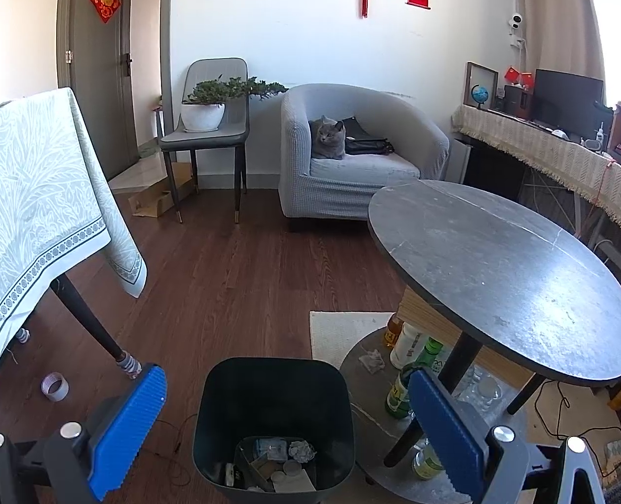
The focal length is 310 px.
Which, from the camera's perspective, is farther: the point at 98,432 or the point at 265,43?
the point at 265,43

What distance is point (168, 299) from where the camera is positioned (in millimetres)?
967

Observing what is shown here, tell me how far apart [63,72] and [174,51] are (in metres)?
0.891

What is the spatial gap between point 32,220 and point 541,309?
0.648 metres

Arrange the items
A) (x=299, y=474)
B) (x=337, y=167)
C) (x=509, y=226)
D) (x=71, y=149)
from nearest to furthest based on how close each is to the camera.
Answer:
(x=71, y=149), (x=509, y=226), (x=299, y=474), (x=337, y=167)

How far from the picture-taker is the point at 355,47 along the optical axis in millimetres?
1446

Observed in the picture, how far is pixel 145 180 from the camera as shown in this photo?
6.566 ft

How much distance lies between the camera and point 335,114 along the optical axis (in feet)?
5.004

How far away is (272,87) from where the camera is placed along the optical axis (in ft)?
4.556

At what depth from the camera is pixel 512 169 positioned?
1.536 meters

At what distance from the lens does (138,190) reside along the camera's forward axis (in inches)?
72.10

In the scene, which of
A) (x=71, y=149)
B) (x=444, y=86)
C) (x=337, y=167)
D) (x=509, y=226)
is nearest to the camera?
(x=71, y=149)

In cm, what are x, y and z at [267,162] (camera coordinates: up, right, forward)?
(54.5, -25.4, 177.7)

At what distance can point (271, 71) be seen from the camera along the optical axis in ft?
4.915

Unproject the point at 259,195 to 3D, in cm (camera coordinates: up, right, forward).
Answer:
(33.3, -29.8, 176.2)

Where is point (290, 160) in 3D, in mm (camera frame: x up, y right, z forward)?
(360, -74, 1164)

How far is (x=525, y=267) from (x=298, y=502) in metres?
0.457

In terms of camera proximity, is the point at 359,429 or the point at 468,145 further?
the point at 468,145

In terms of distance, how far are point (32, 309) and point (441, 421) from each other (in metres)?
0.476

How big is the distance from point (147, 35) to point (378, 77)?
228.3cm

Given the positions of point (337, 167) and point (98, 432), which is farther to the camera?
point (337, 167)

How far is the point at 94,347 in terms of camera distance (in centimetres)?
74.0

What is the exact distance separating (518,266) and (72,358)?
1.106 metres
